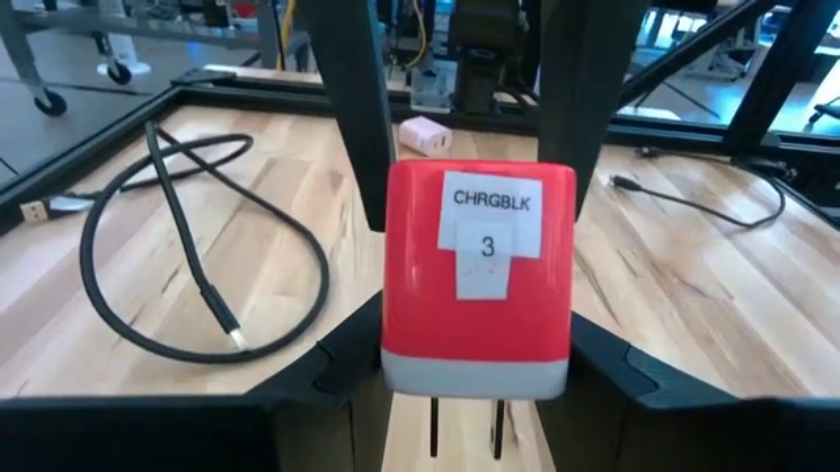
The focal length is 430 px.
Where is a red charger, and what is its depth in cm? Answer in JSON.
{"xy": [479, 222], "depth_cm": 6.5}
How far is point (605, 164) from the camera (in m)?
0.506
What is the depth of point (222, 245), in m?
0.311
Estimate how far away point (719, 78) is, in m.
3.882
